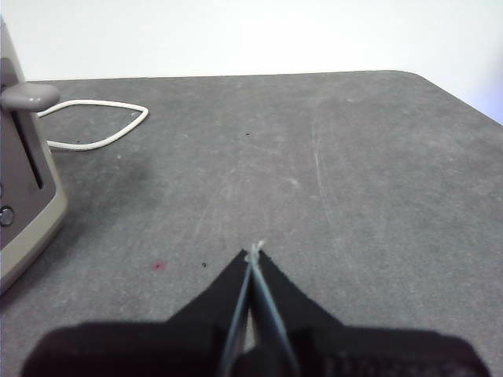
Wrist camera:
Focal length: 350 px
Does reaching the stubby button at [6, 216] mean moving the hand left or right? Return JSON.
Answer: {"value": "left"}
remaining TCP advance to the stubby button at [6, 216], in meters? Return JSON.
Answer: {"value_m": 0.10}
